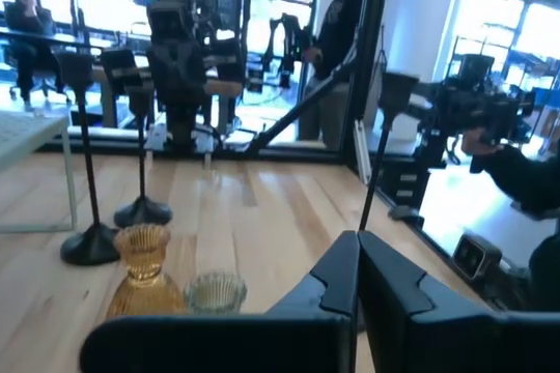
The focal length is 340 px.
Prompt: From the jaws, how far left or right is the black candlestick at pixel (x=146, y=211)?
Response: 25.7 cm to the left

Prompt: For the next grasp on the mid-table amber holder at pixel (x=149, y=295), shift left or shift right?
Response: Left

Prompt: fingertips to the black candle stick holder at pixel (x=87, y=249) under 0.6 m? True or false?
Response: True

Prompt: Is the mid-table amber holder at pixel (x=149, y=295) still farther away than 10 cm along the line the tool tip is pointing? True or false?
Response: True

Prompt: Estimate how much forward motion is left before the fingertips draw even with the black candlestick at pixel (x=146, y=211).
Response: 31.7 cm

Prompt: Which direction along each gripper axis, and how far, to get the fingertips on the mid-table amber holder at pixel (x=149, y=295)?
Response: 16.0 cm to the left, 12.3 cm down, 13.5 cm forward

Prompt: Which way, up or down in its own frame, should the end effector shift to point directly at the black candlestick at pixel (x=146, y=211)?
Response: Down

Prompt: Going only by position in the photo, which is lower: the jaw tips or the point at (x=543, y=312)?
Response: The point at (x=543, y=312)

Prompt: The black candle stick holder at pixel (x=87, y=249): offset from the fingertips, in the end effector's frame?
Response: 27.6 cm to the left, 13.1 cm down, 22.5 cm forward

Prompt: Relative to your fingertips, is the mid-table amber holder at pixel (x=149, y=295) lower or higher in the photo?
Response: Lower

